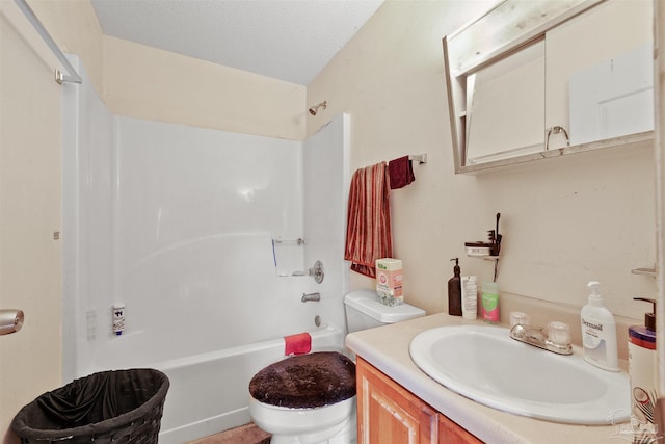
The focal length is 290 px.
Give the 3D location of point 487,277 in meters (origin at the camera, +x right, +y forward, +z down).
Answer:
(0.57, 1.05, 0.20)

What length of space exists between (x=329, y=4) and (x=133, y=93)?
145cm

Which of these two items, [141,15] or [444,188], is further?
[141,15]

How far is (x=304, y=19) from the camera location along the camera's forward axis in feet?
5.55

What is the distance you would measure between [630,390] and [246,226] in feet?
7.06

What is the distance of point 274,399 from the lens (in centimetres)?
107

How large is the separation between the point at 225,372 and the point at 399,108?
165 centimetres

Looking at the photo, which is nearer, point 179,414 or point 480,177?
point 480,177

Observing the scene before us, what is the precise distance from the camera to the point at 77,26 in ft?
4.57

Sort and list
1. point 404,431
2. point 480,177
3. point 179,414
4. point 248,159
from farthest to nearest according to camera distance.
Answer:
point 248,159 > point 179,414 > point 480,177 > point 404,431

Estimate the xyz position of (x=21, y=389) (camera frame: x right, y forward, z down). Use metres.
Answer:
(-0.92, 0.85, 0.50)

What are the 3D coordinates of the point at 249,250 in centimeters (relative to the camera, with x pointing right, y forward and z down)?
(-66, 227, 22)

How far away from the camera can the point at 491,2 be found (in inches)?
40.0

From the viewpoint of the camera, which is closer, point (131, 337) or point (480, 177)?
point (480, 177)

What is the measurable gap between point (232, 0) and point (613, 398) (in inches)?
84.7

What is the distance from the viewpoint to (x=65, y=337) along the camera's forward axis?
1.19 metres

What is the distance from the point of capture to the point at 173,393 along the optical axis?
1.42m

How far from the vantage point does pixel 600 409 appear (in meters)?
0.54

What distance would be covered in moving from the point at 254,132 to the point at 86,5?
1.15 m

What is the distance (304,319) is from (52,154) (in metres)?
1.77

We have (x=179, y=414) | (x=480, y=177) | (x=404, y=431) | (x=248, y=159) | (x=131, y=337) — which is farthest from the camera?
(x=248, y=159)

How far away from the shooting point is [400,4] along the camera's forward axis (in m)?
1.44

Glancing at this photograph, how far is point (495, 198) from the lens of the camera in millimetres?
1017
